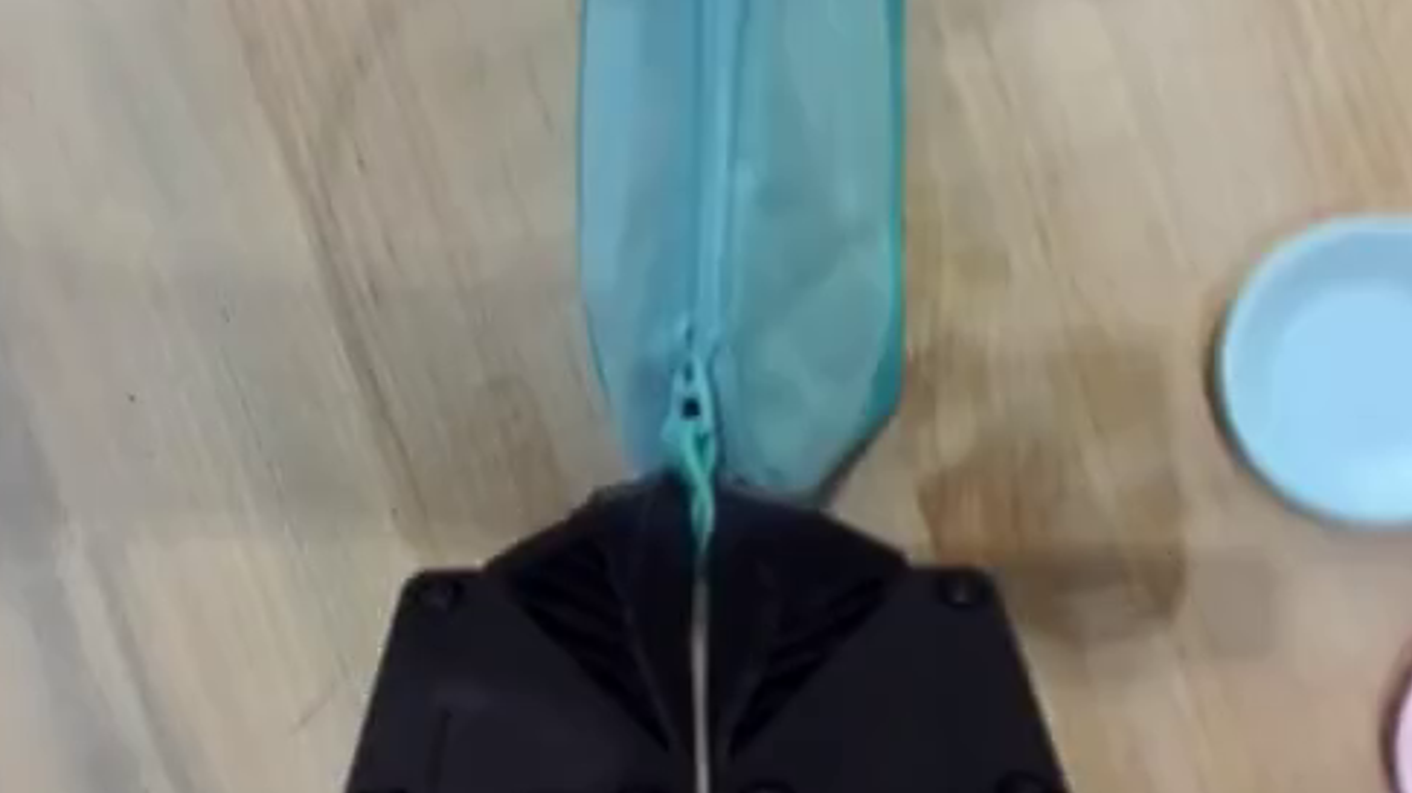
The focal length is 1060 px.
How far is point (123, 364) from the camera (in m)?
0.30
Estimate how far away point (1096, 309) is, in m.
0.29
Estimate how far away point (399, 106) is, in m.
0.30
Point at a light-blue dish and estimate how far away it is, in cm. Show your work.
Pixel: (1381, 338)
Endpoints: (1378, 219), (1378, 524)
Size in pixels = 524 - 219 = 305 px
True size ~ 7.8 cm
Depth = focal length * true size / size in pixels = 1060 * 7.8 / 305 = 27.1 cm
